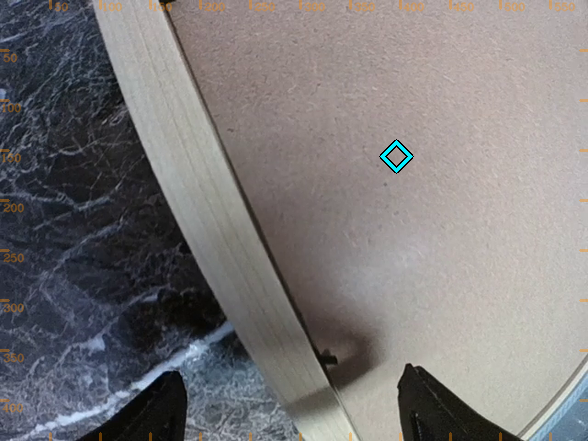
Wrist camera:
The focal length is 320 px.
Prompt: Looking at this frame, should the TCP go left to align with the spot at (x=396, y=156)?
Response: No

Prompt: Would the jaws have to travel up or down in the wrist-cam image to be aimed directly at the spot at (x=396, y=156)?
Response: Up

